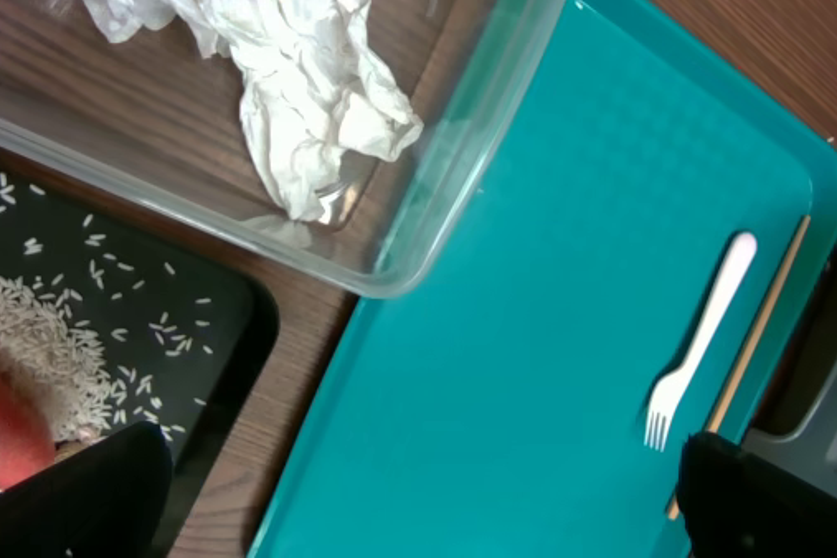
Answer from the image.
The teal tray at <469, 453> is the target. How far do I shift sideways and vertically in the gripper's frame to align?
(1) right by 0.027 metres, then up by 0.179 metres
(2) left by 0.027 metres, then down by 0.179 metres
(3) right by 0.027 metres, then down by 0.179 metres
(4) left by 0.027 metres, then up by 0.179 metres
3
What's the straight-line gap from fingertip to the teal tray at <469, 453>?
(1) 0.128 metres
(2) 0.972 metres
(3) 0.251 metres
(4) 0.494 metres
3
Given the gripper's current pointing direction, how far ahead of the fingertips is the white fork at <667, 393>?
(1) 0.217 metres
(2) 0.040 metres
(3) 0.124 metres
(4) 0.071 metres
1
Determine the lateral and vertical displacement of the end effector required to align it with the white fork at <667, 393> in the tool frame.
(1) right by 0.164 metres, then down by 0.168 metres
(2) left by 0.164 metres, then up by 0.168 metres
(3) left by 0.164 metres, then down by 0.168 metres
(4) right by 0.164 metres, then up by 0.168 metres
1
